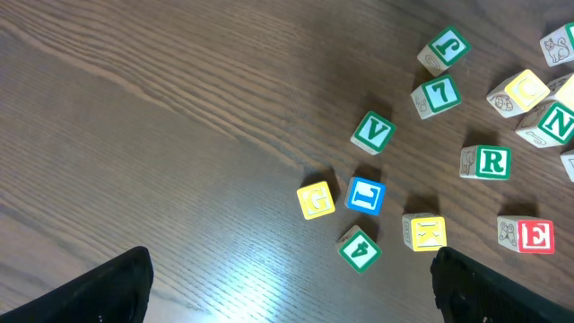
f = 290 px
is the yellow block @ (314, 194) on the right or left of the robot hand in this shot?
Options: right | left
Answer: right
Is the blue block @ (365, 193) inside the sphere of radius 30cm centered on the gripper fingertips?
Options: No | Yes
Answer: Yes
